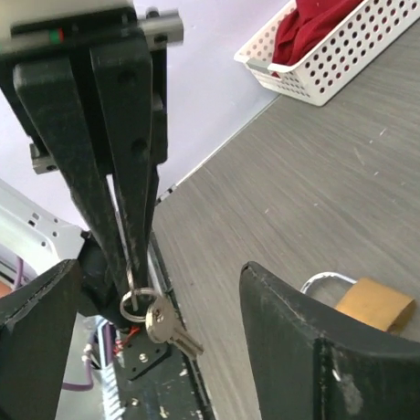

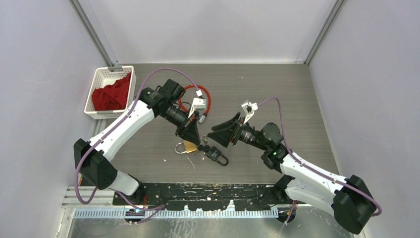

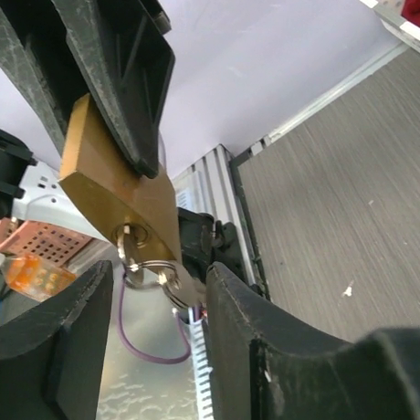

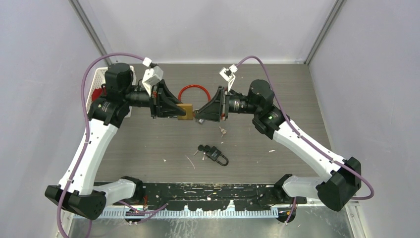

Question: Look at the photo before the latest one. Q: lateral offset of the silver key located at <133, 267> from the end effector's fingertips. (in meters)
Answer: Left 0.008 m.

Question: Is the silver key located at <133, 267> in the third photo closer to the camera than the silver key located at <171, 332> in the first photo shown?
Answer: Yes.

